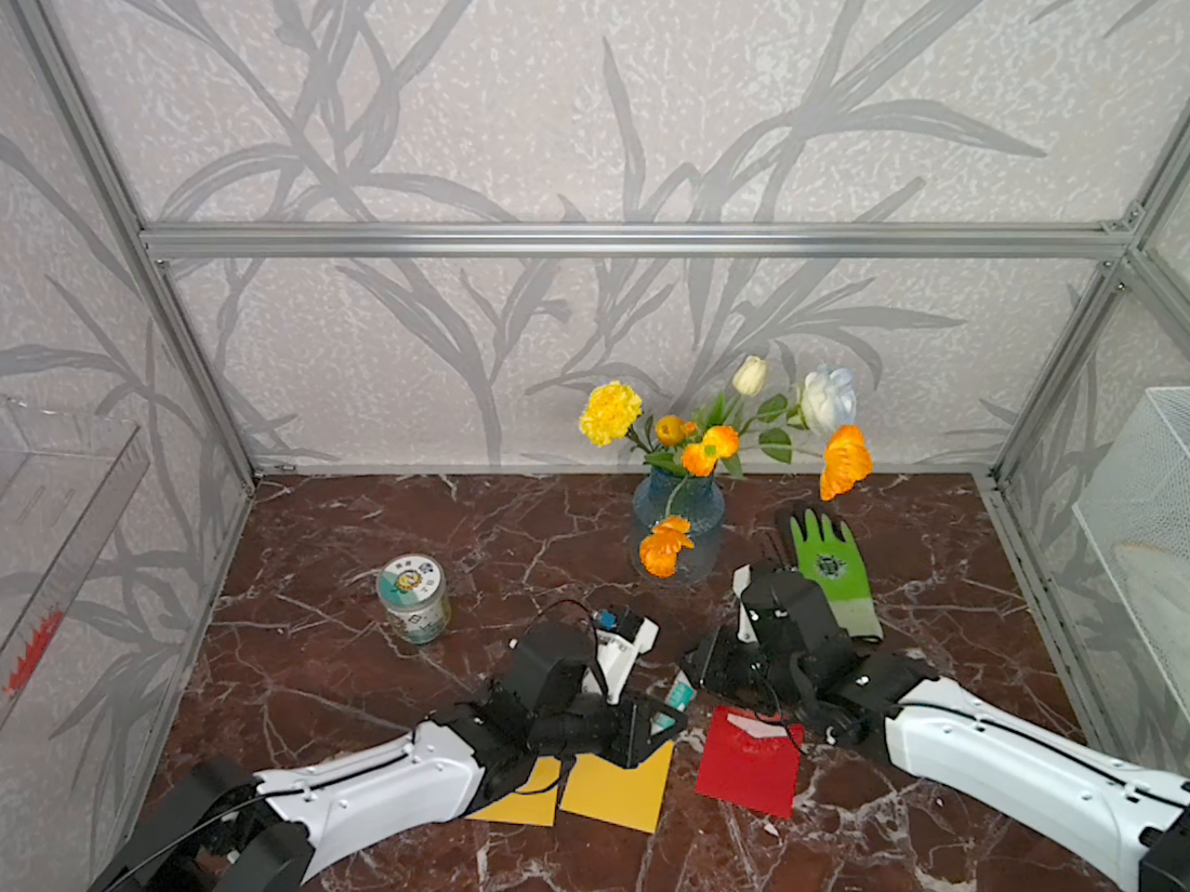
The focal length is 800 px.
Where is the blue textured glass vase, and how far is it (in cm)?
(698, 500), 101.4 cm
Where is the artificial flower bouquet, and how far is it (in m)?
(823, 420), 0.832 m
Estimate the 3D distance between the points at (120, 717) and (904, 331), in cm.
112.2
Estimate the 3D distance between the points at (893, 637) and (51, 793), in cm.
99.6
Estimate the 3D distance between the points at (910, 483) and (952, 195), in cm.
43.3
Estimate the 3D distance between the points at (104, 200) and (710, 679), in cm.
84.9
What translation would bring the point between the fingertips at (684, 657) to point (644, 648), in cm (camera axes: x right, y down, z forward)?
-4.8, -2.1, -7.6
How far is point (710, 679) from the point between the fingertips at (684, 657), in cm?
10.9
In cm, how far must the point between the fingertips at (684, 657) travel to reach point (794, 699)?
19.2
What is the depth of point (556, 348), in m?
1.11
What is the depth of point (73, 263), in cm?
87.4
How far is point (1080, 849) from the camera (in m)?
0.49
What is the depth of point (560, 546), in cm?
114.8
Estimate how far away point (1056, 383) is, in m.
1.11
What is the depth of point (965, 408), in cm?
120.0
